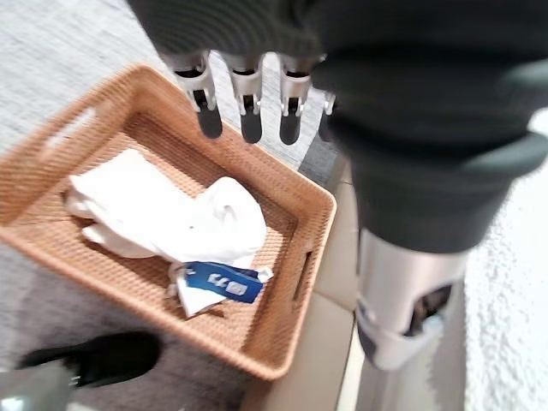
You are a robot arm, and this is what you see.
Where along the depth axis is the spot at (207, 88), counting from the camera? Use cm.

14.4

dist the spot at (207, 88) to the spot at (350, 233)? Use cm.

41.2

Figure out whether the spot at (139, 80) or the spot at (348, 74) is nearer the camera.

spot at (348, 74)

